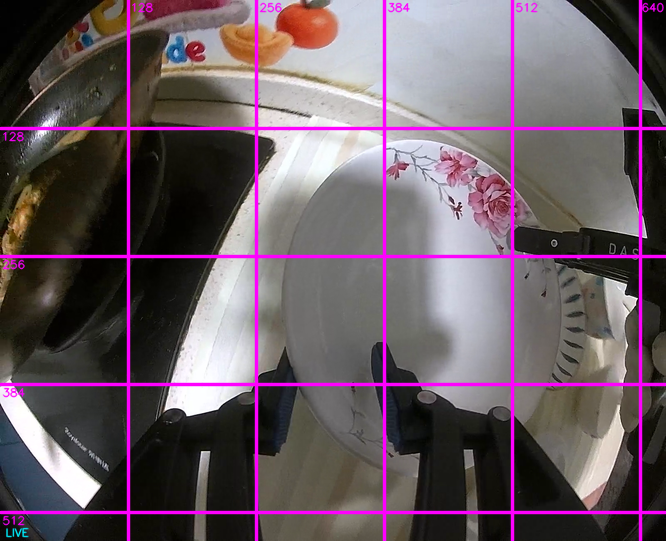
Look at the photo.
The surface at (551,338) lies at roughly 13.6 centimetres from the camera.
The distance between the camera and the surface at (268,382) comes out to 8.6 centimetres.
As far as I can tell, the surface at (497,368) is 14.9 centimetres from the camera.
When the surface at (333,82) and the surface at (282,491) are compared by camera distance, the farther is the surface at (333,82).
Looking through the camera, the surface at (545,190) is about 25.7 centimetres away.
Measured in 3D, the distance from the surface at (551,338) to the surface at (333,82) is 33.5 centimetres.
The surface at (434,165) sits 15.2 centimetres from the camera.
